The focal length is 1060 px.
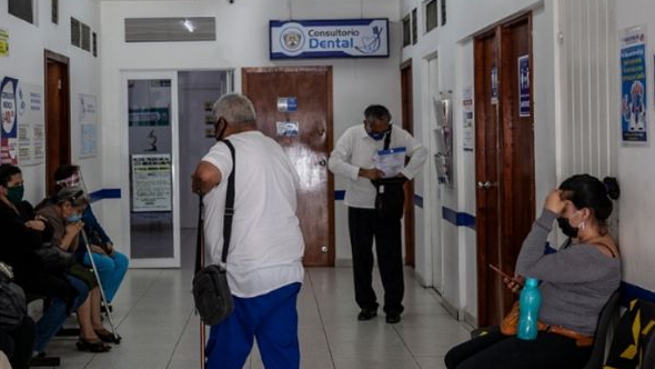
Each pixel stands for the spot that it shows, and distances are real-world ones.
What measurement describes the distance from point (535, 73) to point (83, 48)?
5877mm

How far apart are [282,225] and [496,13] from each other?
2952 mm

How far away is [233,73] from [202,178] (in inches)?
296

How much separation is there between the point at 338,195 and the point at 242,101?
722cm

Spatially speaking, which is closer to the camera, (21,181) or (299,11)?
(21,181)

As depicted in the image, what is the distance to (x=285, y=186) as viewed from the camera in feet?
16.0

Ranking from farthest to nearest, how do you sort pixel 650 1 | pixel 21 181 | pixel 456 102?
pixel 456 102 → pixel 21 181 → pixel 650 1

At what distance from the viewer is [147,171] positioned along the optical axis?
1198cm

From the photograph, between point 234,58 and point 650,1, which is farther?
point 234,58

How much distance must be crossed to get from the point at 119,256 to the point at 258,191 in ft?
11.5

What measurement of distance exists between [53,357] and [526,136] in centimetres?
330

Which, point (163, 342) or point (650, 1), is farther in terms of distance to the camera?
point (163, 342)

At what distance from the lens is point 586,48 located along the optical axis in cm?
528

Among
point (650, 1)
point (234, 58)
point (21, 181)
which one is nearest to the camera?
point (650, 1)

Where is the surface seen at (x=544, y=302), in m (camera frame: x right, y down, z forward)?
(0.92, 0.50, 4.58)

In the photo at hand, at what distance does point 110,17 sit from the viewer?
11800mm

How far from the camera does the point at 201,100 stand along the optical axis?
1622 cm

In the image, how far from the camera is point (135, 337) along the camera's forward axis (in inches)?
306

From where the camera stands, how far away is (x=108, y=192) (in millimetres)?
11787

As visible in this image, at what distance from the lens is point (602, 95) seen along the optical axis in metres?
5.06

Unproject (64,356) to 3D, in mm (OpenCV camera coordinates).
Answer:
(-1779, 1163, 7084)

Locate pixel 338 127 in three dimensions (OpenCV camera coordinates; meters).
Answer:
(0.12, -0.65, 12.10)

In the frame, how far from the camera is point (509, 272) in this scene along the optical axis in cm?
692
